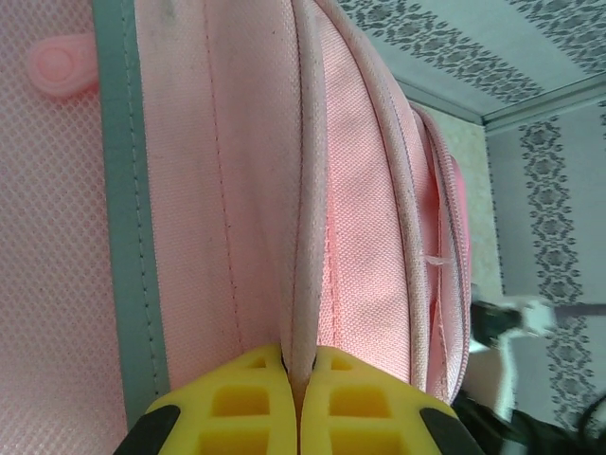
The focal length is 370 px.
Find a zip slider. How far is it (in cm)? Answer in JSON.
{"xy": [62, 62], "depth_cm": 9.8}
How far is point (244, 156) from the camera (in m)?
0.094
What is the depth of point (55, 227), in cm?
9.8
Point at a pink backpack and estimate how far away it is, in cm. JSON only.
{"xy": [291, 264], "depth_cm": 8.0}
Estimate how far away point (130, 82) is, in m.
0.098
